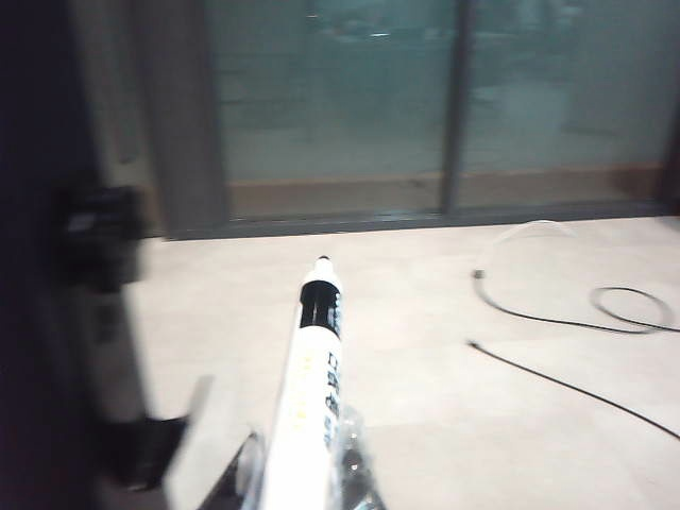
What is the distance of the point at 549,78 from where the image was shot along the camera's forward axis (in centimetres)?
210.8

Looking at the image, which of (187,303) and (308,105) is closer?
(187,303)

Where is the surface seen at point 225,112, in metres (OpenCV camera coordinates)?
(-0.508, -0.598, 2.048)

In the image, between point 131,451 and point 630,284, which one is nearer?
point 131,451

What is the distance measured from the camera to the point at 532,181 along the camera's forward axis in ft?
7.614

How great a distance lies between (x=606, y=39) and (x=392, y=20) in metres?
0.921

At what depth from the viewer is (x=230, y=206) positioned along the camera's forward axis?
2178mm

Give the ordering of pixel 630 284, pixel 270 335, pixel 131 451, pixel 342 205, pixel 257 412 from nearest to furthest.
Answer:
pixel 131 451, pixel 257 412, pixel 270 335, pixel 630 284, pixel 342 205

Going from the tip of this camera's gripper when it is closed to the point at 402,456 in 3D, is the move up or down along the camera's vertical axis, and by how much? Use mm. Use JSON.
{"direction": "down", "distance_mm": 437}

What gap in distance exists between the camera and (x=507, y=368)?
141.6 cm

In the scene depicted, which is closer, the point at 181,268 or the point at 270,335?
the point at 270,335

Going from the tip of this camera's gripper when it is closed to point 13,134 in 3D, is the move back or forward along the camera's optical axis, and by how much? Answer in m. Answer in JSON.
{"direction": "back", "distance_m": 0.021}

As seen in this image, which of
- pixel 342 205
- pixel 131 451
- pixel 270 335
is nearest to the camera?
pixel 131 451

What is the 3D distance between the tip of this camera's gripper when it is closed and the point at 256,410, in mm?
1251

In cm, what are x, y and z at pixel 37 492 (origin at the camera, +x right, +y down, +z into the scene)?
(-6.7, 5.2, 10.4)

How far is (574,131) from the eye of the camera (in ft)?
7.304

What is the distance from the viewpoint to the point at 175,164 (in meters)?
2.057

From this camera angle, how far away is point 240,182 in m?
2.192

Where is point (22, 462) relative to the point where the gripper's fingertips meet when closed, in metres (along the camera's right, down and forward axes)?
(-0.058, 0.006, 0.004)

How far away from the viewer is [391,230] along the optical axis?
2338 mm

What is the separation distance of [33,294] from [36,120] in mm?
30

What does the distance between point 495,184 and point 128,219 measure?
2.363 meters

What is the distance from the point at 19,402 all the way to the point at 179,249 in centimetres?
218.0

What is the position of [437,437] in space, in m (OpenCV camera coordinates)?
(0.222, 0.448, 1.183)

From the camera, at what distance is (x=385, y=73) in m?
2.039

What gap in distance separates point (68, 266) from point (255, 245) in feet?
6.995

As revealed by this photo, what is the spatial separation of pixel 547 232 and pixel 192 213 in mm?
1653
